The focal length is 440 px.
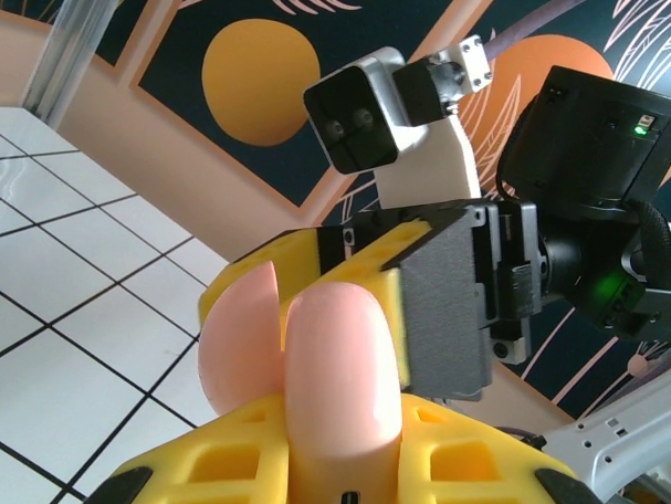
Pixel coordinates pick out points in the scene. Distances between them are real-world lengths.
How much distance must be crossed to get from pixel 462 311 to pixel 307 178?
56.6 cm

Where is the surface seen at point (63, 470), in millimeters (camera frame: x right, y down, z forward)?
(-178, 143, 281)

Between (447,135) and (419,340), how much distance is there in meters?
0.094

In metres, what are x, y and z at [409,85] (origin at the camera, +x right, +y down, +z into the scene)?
(0.028, -0.063, 0.166)

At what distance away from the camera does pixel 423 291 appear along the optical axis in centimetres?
12.0

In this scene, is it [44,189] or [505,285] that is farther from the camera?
[44,189]

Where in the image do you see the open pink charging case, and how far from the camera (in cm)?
(344, 368), 7.1 cm

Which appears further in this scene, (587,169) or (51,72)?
(51,72)

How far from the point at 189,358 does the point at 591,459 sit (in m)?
0.379

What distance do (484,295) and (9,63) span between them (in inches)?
28.13

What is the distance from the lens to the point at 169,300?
487 mm

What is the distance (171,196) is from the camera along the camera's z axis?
70.3cm

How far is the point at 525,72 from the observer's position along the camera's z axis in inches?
23.60

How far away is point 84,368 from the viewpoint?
1.148 feet

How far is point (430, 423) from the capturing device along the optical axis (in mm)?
75

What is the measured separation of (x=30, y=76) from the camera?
2.097 feet

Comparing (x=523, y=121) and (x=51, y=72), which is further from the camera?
(x=51, y=72)

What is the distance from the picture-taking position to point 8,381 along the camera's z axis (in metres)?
0.303
